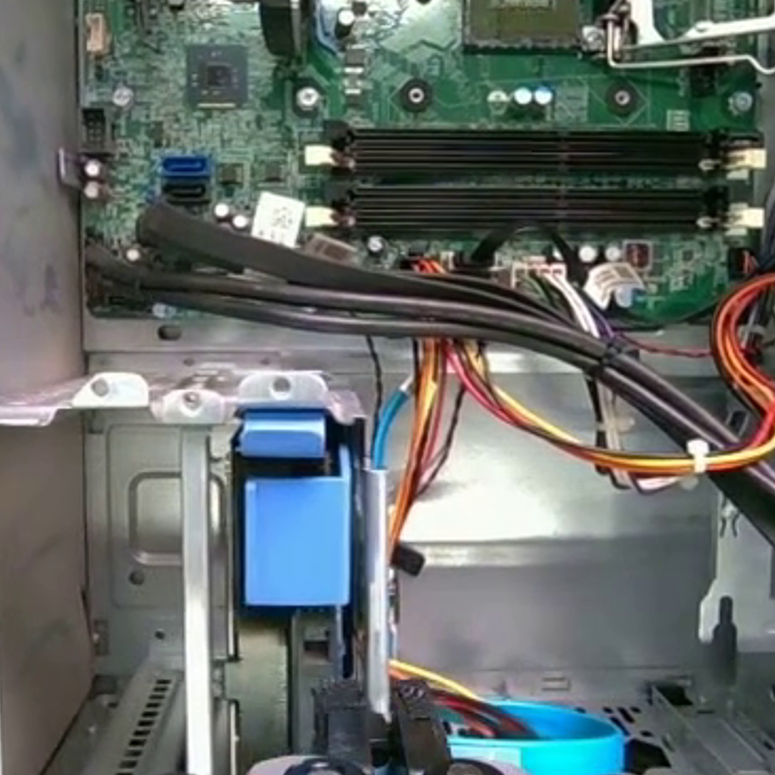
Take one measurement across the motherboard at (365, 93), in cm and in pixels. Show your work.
Real span ≈ 24.4 cm
Edge pixels: (81, 93), (757, 93)
Span in the image = 757 − 81 = 676 px
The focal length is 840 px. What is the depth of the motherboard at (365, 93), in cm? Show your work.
Depth = focal length × real span ÷ span in the image = 840 × 24.4 ÷ 676 = 30.3 cm
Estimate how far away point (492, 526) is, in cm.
33.1
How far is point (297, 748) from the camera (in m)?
0.176
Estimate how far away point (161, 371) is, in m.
0.318
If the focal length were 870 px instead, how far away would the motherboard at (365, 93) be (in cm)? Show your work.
Depth = focal length × real span ÷ span in the image = 870 × 24.4 ÷ 676 = 31.4 cm
